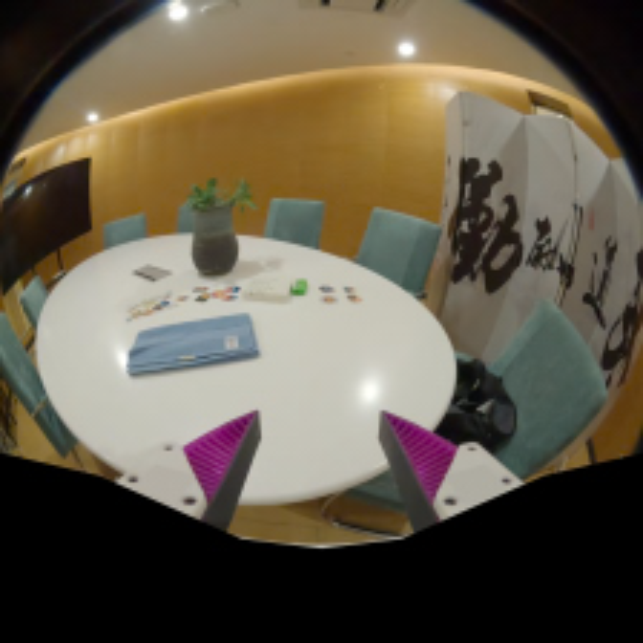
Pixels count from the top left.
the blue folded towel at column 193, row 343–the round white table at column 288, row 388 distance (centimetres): 26.9
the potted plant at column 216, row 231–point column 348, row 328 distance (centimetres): 62.7
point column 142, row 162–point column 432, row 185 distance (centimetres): 391.0
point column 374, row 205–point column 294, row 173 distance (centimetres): 110.0
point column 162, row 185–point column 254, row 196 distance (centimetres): 149.3
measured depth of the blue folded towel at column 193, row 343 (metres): 0.556
